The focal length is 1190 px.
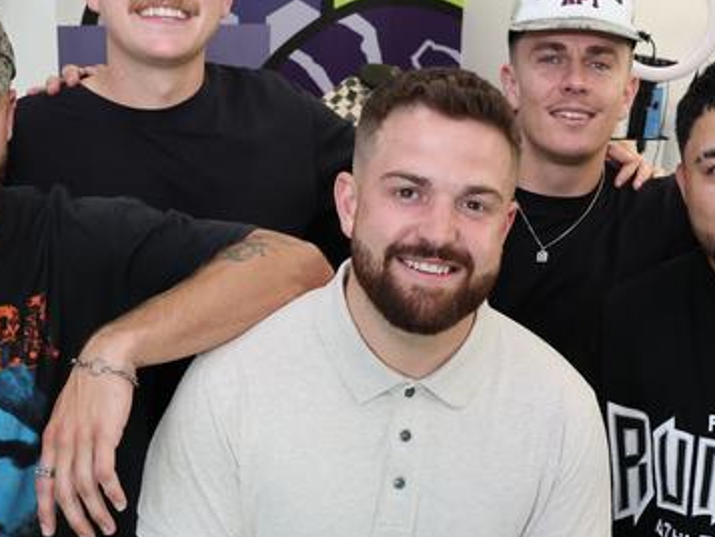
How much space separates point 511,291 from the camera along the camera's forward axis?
82.5 inches

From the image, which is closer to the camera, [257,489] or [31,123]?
[257,489]

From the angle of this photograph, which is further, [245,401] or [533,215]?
[533,215]

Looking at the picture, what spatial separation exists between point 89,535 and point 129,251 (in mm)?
464

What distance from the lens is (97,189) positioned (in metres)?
2.05

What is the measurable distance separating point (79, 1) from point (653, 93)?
266 centimetres

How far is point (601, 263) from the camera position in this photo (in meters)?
2.10

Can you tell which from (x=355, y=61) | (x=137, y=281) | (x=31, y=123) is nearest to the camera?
(x=137, y=281)

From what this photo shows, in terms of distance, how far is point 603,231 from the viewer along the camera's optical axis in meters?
2.13

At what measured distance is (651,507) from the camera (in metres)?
1.76

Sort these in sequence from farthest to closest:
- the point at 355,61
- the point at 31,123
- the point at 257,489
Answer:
the point at 355,61 > the point at 31,123 > the point at 257,489

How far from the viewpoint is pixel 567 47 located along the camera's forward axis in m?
2.21

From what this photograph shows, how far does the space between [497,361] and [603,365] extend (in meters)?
0.31

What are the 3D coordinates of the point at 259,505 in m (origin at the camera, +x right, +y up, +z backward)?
(-0.12, -0.30, -1.47)

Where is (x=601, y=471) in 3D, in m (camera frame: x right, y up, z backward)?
(0.32, -0.27, -1.56)

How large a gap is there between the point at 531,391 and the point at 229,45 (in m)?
4.58

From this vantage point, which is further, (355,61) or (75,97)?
(355,61)

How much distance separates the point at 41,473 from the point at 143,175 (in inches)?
28.0

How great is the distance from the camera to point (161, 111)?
213 cm

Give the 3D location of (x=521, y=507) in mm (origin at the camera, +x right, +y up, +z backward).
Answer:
(210, -307, -1512)

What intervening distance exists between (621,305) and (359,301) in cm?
48

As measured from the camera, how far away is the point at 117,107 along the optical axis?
2126mm

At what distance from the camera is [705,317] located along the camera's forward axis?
1.75m
